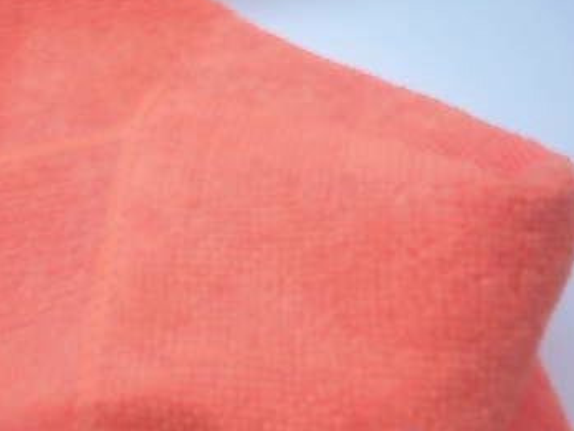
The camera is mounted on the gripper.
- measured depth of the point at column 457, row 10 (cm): 26.8
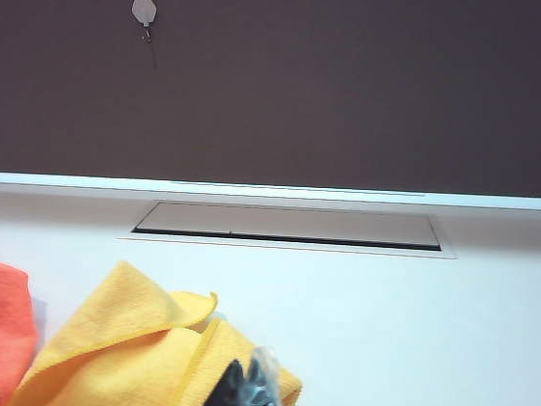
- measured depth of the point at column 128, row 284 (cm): 34.7
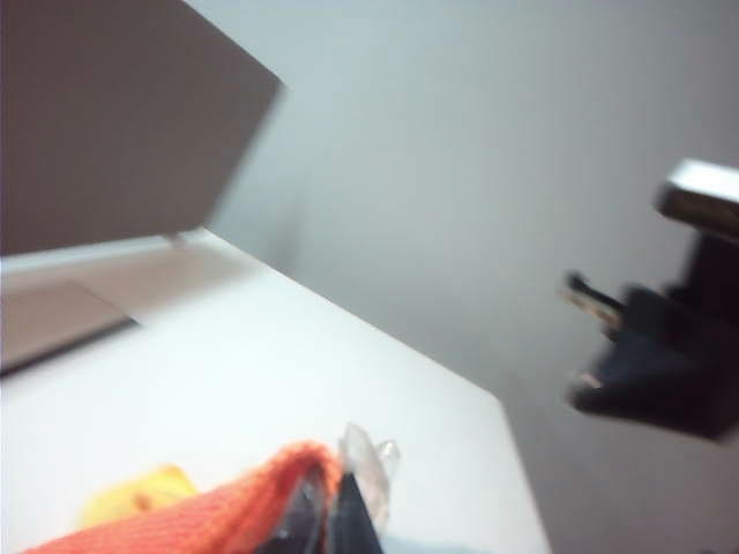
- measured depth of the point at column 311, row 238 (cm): 131.1
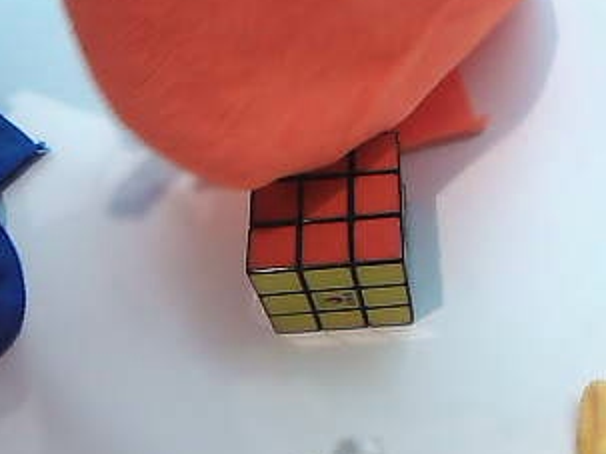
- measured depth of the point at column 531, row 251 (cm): 38.2
